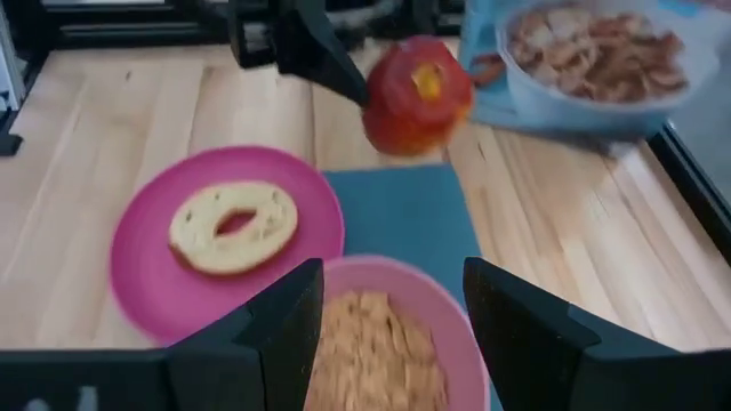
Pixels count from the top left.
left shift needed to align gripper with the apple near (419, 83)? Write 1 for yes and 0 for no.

0

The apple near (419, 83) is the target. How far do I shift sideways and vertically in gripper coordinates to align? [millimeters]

Right: 24mm, up: 48mm.

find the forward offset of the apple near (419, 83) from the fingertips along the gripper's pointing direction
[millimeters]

About 142mm.

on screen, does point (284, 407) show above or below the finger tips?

Below.

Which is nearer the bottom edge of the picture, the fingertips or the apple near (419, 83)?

The fingertips.

